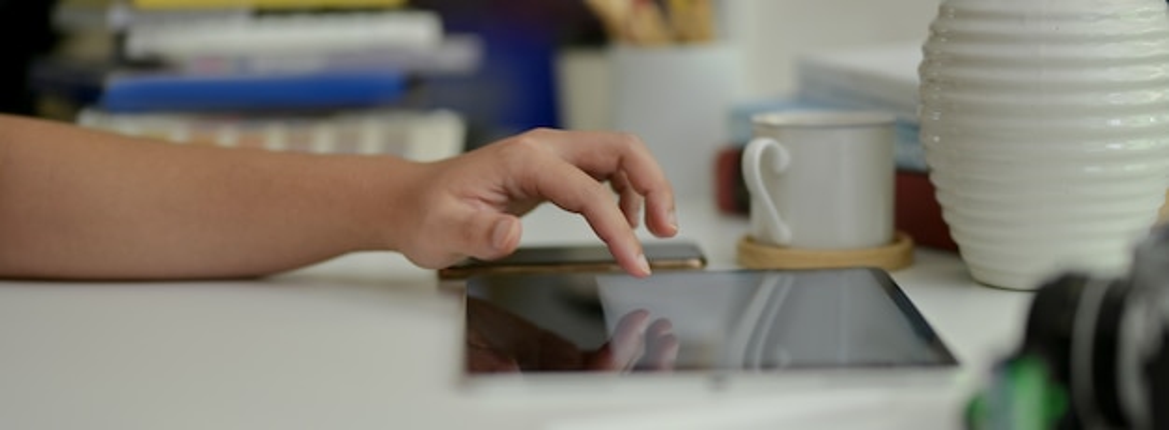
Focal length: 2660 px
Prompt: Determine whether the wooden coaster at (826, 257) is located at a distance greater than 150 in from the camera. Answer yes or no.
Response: No

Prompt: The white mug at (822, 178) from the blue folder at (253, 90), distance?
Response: 75.6 cm

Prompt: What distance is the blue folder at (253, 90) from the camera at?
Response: 221.7 cm

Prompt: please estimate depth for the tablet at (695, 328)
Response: 135.8 cm

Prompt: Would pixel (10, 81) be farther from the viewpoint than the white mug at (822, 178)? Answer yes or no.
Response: Yes

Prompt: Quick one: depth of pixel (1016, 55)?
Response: 142.6 cm

